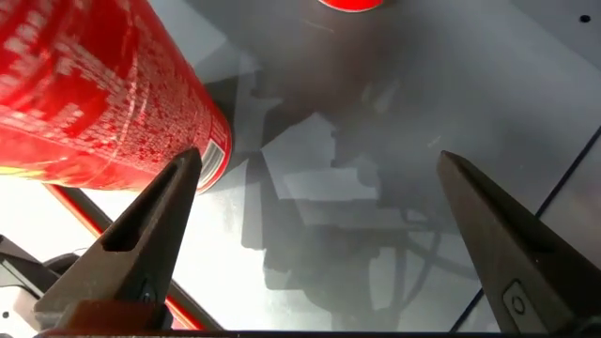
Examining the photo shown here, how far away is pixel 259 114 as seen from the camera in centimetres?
20.8

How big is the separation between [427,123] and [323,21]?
104 millimetres

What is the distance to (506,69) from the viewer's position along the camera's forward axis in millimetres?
225

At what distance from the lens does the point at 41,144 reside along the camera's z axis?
7.4 centimetres

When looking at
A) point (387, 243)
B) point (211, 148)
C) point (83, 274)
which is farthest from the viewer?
point (387, 243)

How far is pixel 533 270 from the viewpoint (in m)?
0.069

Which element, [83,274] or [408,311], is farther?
[408,311]

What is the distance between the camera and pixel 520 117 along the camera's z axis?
0.217m

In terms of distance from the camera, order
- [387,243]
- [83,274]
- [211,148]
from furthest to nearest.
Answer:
[387,243]
[211,148]
[83,274]

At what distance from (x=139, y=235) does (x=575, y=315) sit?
0.325 ft

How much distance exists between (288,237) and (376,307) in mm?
68

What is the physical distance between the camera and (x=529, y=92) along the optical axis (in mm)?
222

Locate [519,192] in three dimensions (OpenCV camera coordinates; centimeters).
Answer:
(14.7, 1.7, 20.7)

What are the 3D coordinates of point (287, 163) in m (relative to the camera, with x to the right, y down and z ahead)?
(-0.008, -0.002, 0.202)

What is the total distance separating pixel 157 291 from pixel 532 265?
9.2cm

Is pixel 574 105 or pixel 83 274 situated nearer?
pixel 83 274

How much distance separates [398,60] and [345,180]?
0.097 m

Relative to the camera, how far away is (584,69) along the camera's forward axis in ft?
0.717

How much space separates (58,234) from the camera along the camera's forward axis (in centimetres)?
20.6

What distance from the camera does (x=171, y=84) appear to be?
102 millimetres

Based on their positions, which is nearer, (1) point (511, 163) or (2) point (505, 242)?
(2) point (505, 242)

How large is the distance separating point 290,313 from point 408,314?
72mm

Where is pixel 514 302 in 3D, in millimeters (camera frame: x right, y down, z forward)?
(53, 34, 76)
